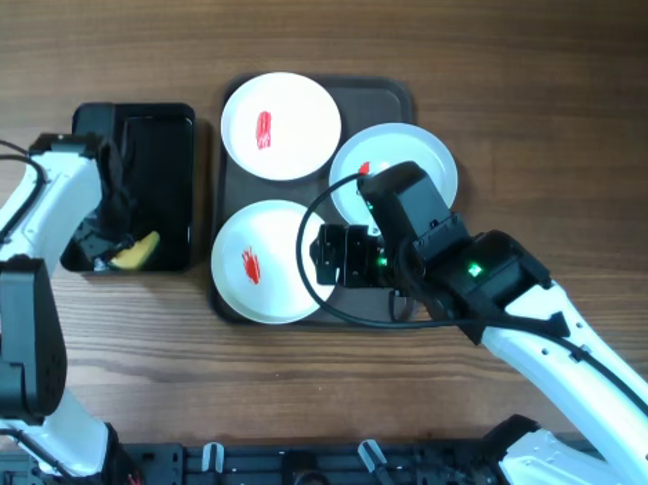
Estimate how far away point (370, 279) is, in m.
0.666
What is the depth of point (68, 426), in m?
0.593
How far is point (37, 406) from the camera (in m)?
0.467
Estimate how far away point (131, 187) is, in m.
0.825
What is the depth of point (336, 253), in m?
0.673
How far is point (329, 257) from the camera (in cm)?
67.0
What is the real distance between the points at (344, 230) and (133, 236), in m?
0.290
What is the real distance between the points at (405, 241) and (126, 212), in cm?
36.4
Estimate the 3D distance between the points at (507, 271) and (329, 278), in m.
0.221
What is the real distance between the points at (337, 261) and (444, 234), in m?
0.152
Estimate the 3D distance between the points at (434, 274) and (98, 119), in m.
0.419
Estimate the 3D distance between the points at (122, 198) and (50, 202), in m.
0.202
